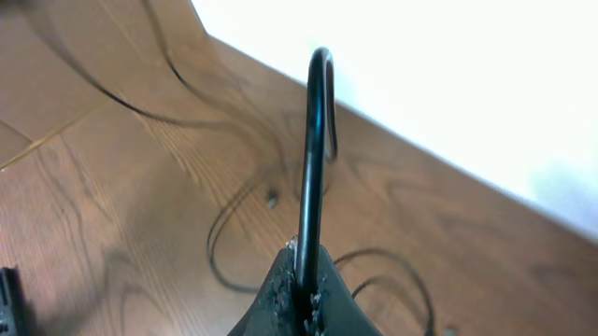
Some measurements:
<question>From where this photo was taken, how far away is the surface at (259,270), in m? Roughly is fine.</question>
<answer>0.51 m from the camera.</answer>
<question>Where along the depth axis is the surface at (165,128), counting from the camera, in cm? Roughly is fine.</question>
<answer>77 cm from the camera.</answer>
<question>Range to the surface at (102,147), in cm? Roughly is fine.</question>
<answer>79 cm from the camera.</answer>
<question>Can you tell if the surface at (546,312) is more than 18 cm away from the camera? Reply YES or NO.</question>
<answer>YES.</answer>
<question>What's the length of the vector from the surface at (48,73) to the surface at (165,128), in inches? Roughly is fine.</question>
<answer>I'd say 14 in.</answer>
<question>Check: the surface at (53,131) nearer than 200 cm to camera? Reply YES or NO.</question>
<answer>YES.</answer>
